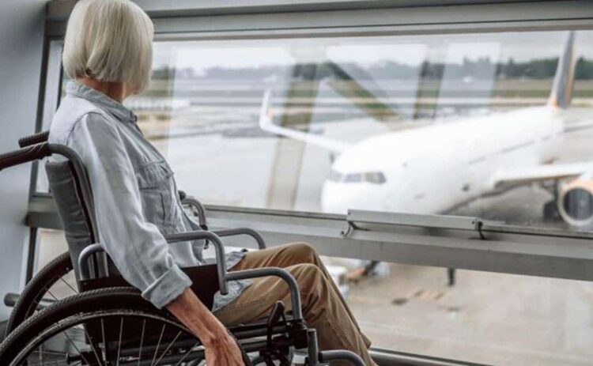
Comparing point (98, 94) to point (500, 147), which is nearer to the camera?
point (98, 94)

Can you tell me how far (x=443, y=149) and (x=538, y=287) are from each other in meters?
0.82

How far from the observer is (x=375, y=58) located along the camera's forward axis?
336 cm

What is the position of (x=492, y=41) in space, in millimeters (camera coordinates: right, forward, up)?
(717, 2580, 517)

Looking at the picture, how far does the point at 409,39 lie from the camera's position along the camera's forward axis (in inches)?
99.0

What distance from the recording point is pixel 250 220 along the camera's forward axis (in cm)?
269

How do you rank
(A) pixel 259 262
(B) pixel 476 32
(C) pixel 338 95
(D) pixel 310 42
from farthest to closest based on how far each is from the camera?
(C) pixel 338 95 → (D) pixel 310 42 → (B) pixel 476 32 → (A) pixel 259 262

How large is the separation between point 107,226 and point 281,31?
131 cm

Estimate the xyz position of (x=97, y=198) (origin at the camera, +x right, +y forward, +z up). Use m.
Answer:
(-0.41, 1.47, -0.03)

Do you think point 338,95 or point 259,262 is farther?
point 338,95

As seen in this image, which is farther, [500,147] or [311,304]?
[500,147]

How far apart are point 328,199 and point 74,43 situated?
1826 mm

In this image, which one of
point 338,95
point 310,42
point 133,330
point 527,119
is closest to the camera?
point 133,330

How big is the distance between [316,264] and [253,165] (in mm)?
1856

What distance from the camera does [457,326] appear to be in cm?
393

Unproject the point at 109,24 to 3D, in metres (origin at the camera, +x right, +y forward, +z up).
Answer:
(-0.42, 1.59, 0.36)

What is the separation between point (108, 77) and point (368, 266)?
2.00 m

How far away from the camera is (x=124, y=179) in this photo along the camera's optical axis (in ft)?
4.77

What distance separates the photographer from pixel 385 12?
237 cm

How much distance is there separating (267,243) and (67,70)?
113cm

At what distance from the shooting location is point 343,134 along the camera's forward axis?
4066 mm

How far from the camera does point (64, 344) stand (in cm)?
272

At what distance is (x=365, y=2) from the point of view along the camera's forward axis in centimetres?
236
